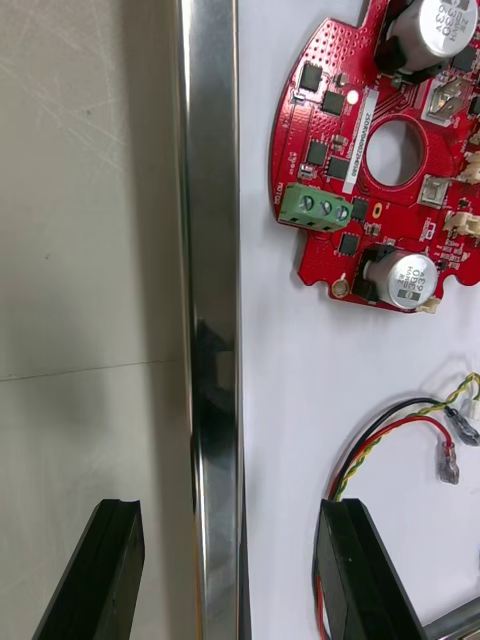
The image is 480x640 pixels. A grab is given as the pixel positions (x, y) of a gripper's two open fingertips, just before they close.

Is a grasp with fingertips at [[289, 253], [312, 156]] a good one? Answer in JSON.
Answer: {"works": true}

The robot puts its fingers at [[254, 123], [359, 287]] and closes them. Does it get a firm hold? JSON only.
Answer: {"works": false, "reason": "blocked"}

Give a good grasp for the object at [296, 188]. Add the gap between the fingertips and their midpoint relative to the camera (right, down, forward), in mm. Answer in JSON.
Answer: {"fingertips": [[293, 266], [328, 147]], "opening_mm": 33, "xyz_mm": [22, -31, 109]}

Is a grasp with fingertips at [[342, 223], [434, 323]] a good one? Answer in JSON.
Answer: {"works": true}

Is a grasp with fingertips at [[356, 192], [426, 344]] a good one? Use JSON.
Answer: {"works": true}

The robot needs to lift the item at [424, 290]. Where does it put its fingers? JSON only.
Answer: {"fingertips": [[379, 339], [408, 210]]}

